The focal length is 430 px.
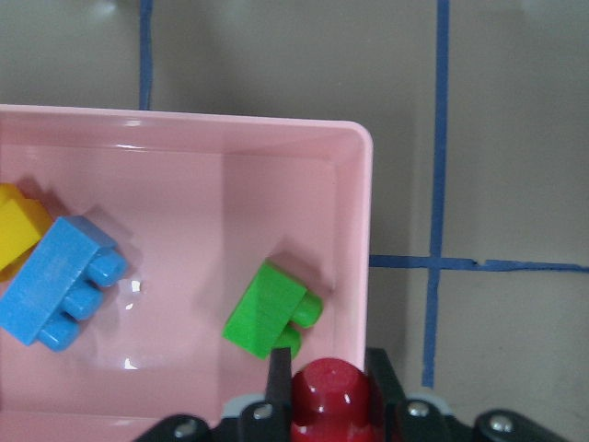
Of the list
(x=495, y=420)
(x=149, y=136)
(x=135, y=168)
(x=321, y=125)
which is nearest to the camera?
(x=495, y=420)

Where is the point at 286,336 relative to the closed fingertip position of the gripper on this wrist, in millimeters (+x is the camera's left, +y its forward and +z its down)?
(19, 160, 29)

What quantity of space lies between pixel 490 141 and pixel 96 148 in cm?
32.1

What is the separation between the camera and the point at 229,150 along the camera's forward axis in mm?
331

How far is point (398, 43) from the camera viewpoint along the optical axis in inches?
13.69

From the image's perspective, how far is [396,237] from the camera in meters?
0.352

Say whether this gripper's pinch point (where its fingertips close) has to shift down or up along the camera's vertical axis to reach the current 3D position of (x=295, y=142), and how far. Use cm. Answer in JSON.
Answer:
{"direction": "up", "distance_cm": 11.1}

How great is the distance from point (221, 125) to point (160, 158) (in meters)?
0.113

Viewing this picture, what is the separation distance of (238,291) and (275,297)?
0.155 feet

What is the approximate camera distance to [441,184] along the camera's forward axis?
0.351 meters

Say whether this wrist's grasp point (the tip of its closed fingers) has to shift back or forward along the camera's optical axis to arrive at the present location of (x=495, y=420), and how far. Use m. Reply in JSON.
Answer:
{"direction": "back", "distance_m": 0.055}

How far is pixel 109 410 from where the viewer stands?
0.353m

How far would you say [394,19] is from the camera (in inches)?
13.68

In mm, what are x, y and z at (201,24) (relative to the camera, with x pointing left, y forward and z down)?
(77, 346, -159)

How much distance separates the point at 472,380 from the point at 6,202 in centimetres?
39.4

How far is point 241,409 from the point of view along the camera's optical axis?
115 mm

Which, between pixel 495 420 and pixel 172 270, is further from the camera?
pixel 172 270

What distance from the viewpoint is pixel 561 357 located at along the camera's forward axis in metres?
0.355

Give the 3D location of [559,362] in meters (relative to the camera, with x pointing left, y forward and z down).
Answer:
(-0.219, 0.355, 0.118)

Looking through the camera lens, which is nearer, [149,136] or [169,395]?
[149,136]

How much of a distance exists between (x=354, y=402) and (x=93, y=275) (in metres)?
0.252

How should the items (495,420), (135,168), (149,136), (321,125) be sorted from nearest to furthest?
(495,420), (321,125), (149,136), (135,168)

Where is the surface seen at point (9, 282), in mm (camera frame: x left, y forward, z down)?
(234, 348, 50)

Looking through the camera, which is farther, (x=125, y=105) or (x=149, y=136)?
(x=125, y=105)

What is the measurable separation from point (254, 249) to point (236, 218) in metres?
0.029

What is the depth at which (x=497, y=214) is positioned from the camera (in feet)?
1.156

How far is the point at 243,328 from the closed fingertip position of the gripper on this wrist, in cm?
16.6
